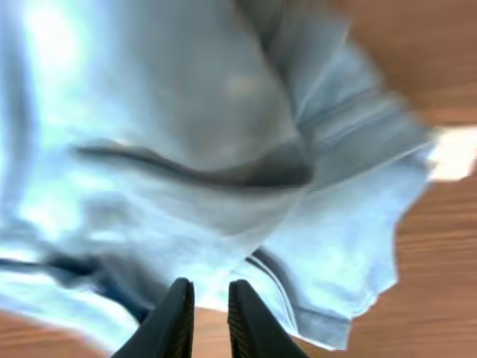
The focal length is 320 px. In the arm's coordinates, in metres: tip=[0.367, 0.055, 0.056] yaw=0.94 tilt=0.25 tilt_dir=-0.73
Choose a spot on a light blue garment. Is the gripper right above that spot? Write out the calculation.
Light blue garment: at (171, 138)
Spot straight below the gripper: (213, 193)
Gap right in the picture ≈ -0.017 m
Gap up in the picture ≈ 0.021 m
Picture right, in the arm's axes = (cos(yaw), sin(yaw)) = (cos(0.94), sin(0.94)) = (0.590, 0.808)
Picture up, in the arm's axes = (-sin(yaw), cos(yaw)) = (-0.808, 0.590)
Move = gap right × picture right + gap up × picture up = -0.017 × (0.590, 0.808) + 0.021 × (-0.808, 0.590) = (-0.027, -0.001) m
Goal = tip + move = (0.367, 0.055) + (-0.027, -0.001) = (0.340, 0.054) m
Length of the move = √((-0.027)² + (-0.001)²) = 0.027 m
Lined up (within 0.02 m)? 0.027 ≥ 0.02, so no
